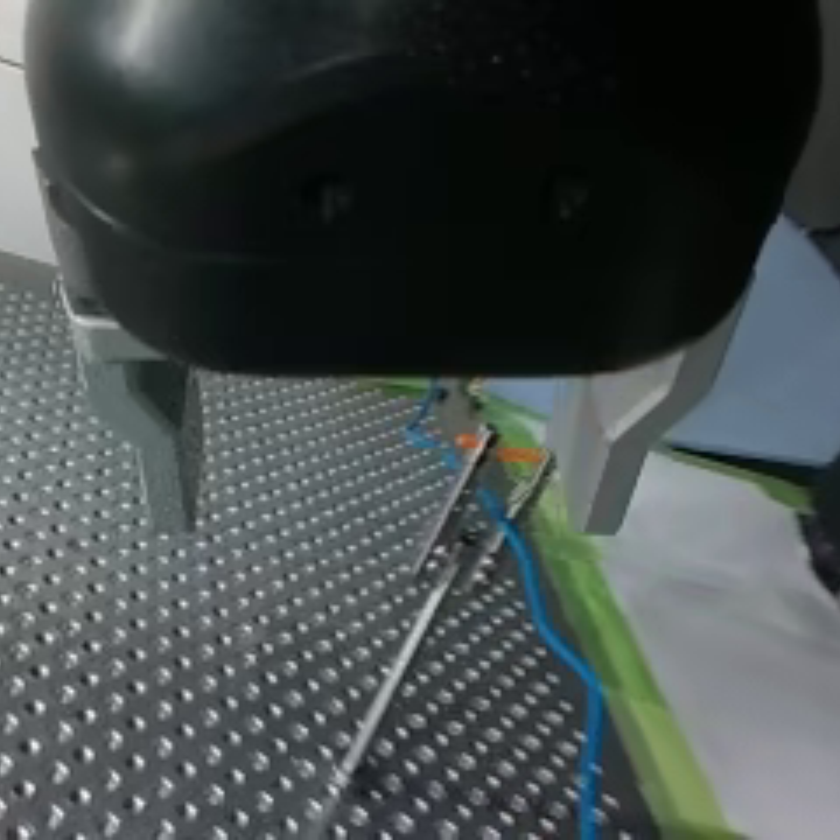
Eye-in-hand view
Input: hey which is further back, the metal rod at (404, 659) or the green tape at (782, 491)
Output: the green tape
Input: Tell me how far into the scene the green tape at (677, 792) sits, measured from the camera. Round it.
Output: 0.51 m
